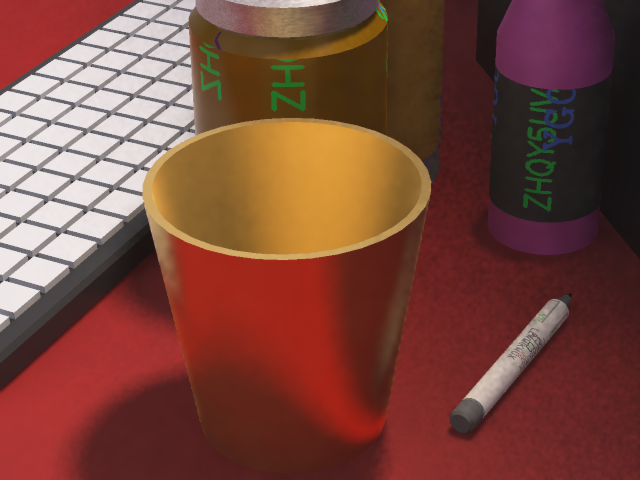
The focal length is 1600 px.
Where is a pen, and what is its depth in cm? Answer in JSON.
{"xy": [509, 365], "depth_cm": 56.1}
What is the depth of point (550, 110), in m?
0.607
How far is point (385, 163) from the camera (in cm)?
53.2
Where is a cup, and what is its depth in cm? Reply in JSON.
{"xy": [289, 318], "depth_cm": 48.2}
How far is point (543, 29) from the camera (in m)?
0.595
